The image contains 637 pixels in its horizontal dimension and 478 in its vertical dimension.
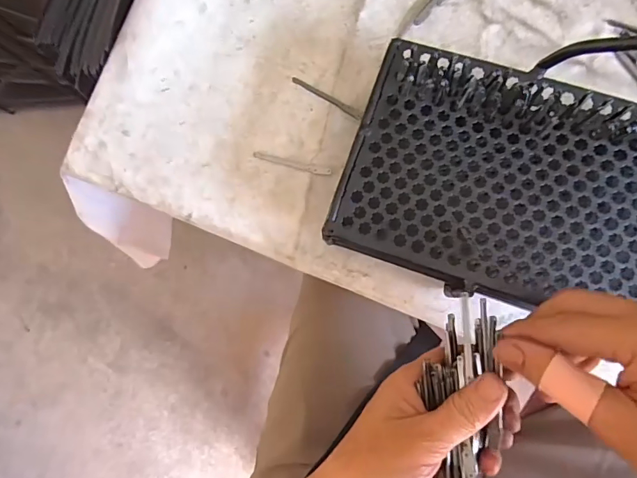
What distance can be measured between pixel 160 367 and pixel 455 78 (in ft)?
2.928

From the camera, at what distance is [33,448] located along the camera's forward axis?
951 mm

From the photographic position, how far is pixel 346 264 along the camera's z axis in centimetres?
33.6

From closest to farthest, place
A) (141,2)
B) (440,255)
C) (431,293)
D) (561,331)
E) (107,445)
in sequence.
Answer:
(561,331), (440,255), (431,293), (141,2), (107,445)

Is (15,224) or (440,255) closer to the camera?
(440,255)

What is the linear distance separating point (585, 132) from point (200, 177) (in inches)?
11.00

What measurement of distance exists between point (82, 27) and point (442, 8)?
31.4 centimetres

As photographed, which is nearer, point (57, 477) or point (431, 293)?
point (431, 293)

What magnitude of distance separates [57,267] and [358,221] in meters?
0.957

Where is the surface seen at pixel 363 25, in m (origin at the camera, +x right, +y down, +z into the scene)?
(0.038, -0.178, 0.360)

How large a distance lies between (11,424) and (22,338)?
0.192 m

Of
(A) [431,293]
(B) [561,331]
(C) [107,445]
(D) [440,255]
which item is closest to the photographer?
(B) [561,331]

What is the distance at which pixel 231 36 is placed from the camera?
37.8cm

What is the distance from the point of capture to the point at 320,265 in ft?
1.120

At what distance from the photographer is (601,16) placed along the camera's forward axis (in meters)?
0.353

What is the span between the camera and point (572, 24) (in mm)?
351

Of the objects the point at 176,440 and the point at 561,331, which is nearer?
the point at 561,331

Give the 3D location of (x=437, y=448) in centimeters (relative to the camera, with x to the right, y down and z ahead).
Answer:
(6.4, 11.3, 23.2)

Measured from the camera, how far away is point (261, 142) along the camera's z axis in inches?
14.04

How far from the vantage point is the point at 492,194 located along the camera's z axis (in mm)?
274

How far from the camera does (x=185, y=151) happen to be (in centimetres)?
36.0

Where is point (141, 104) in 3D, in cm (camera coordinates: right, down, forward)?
(-15.3, -11.6, 37.3)

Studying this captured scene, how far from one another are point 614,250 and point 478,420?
5.33 inches
